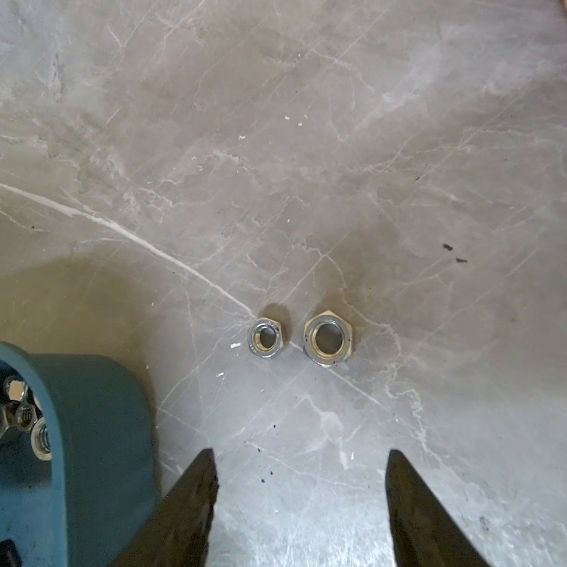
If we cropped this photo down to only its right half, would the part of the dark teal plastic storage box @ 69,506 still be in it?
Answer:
no
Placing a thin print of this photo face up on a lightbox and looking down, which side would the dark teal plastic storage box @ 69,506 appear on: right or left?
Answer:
left
